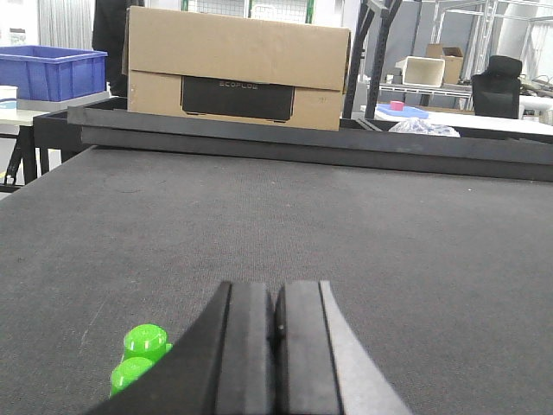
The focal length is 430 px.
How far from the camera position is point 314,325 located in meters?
0.090

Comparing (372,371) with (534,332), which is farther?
(534,332)

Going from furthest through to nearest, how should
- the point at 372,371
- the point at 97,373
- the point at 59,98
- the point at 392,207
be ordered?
the point at 59,98
the point at 392,207
the point at 97,373
the point at 372,371

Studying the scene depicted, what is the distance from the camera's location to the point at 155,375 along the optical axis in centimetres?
7.4

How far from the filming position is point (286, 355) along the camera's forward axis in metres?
0.082

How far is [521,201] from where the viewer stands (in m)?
0.804

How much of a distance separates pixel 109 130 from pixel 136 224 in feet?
1.333

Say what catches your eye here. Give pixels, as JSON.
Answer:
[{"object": "pale tabletop", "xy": [17, 115]}]

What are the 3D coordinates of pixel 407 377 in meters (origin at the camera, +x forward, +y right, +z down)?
(0.331, 0.108, 0.145)

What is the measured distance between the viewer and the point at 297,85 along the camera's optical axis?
2.977 ft

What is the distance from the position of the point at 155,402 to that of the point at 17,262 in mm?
457

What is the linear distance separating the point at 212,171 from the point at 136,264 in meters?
0.372

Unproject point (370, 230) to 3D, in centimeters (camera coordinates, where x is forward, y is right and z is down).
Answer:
(60.9, 14.6, 5.9)

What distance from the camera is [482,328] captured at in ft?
1.331

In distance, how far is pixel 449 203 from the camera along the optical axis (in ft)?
2.487

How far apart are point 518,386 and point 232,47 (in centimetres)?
75.7

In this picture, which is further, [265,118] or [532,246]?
[265,118]

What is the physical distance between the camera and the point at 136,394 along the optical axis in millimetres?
69
